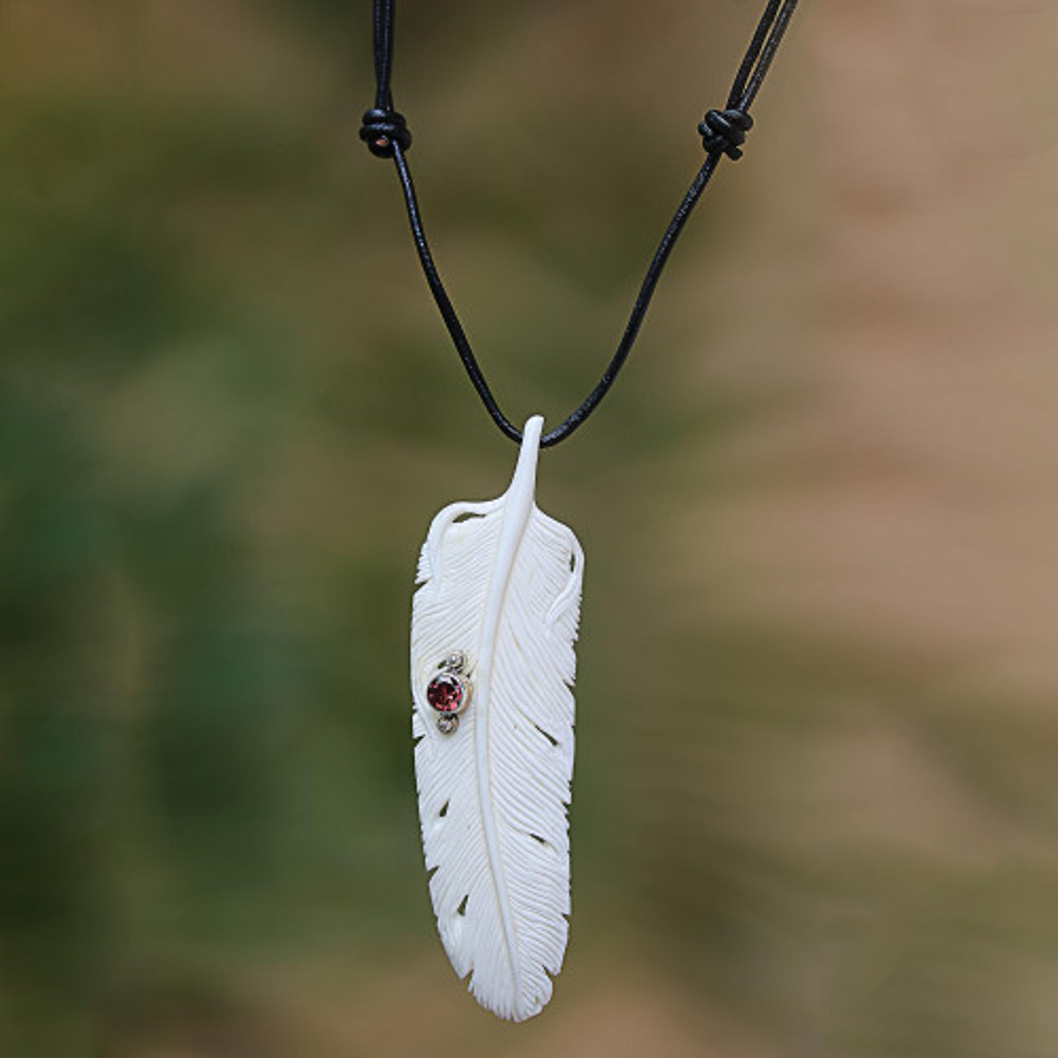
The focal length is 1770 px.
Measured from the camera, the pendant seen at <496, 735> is 22.1 cm away.
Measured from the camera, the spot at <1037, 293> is 26.4 cm away.
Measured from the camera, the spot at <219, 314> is 29.0 cm away.
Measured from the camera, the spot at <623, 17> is 28.2 cm away.
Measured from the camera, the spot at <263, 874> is 27.9 cm away.
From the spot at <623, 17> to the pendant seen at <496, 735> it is 12.5 cm.
